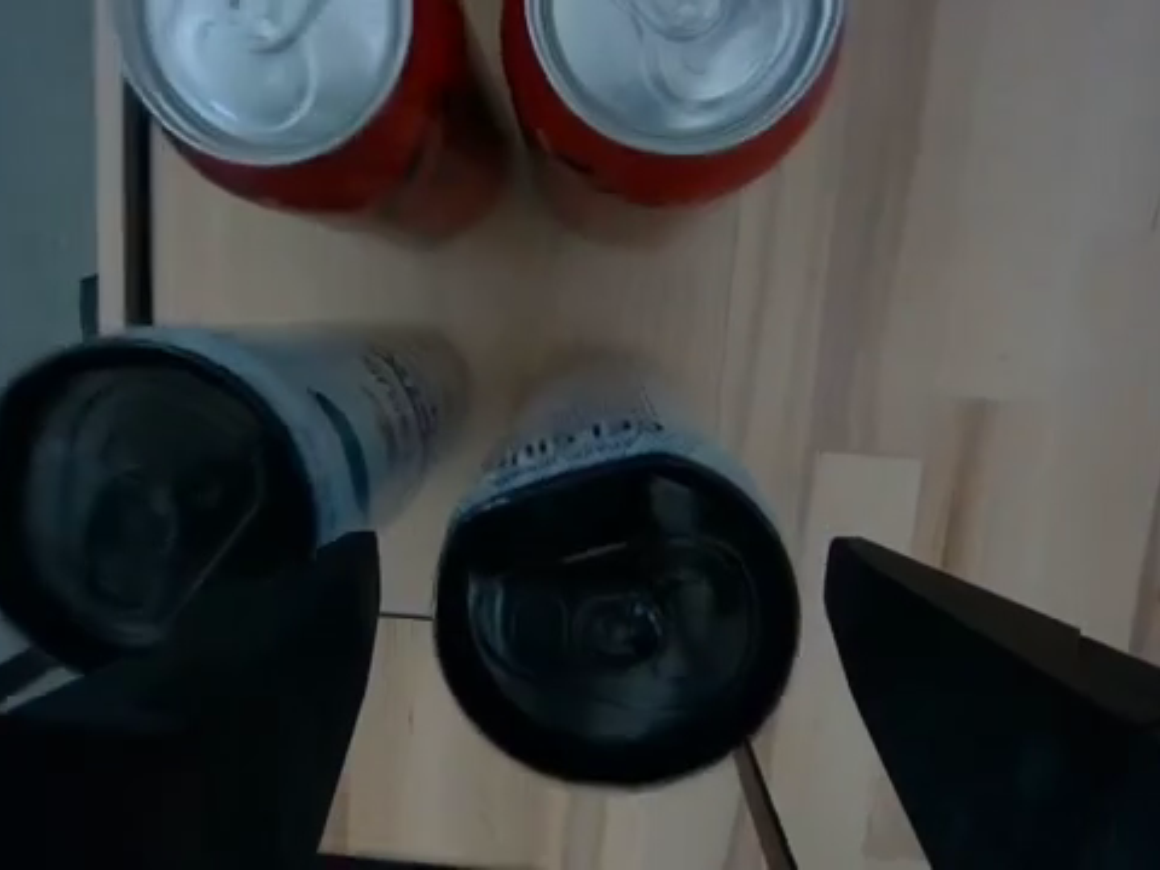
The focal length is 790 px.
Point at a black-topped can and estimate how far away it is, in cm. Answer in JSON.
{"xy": [615, 583], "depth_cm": 11.5}
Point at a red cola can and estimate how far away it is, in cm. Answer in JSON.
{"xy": [670, 88], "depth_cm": 13.5}
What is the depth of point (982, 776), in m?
0.08
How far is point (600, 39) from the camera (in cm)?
13.4
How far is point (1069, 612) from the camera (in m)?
0.32
